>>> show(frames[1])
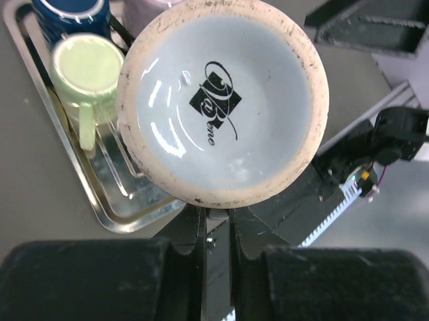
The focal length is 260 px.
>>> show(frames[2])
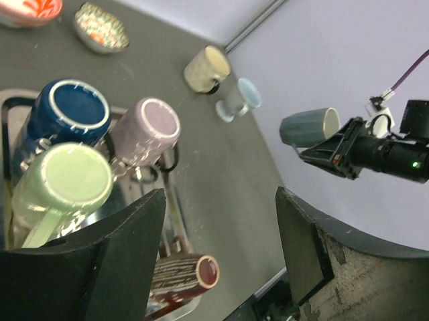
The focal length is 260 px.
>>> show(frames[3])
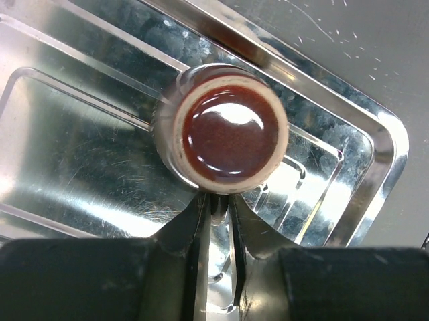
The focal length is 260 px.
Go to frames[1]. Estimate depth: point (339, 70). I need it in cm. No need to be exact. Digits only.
58
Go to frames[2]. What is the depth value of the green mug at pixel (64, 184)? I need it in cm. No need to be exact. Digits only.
26
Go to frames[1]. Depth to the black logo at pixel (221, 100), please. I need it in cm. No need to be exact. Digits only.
8
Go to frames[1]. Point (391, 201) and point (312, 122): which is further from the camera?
point (391, 201)
